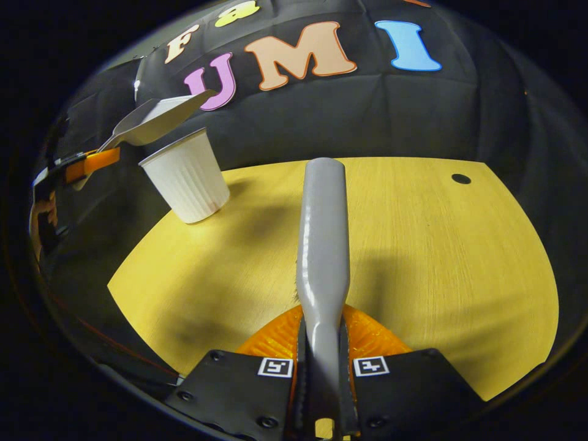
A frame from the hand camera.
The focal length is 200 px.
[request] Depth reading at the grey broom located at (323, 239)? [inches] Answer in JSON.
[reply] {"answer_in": 4.5}
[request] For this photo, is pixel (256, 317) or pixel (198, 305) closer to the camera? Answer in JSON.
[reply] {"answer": "pixel (256, 317)"}
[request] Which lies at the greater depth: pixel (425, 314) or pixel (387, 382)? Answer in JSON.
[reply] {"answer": "pixel (425, 314)"}
